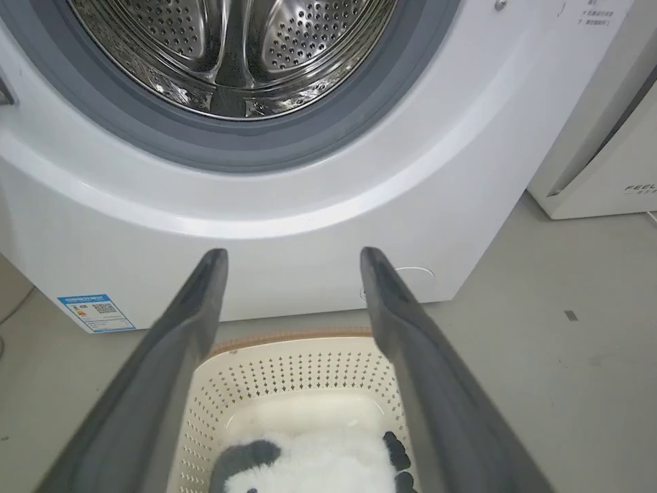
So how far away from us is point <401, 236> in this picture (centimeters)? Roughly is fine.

43

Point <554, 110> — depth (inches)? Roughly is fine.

13

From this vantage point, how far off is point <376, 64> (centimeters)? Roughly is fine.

32

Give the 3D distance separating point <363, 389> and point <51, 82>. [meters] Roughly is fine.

0.51

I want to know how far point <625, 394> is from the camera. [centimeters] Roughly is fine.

53

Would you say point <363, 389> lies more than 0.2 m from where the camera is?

Yep

